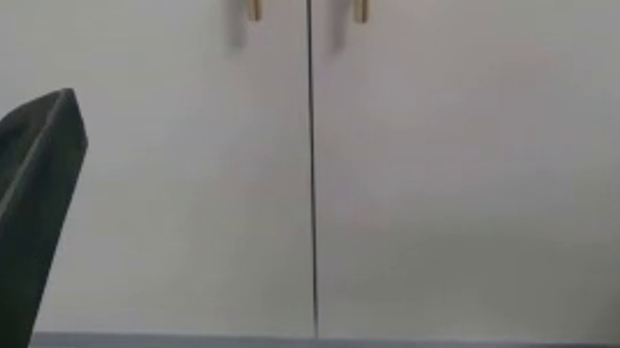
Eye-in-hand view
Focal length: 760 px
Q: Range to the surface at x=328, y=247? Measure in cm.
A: 77.8 centimeters
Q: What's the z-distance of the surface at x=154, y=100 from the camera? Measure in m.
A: 0.652 meters
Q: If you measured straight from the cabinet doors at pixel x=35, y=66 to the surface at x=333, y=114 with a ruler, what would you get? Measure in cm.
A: 25.5 centimeters
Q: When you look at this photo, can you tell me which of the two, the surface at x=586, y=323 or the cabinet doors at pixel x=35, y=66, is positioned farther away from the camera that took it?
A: The surface at x=586, y=323
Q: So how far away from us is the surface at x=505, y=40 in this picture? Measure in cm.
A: 59.7 centimeters
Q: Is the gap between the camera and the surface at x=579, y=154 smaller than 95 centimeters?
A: Yes
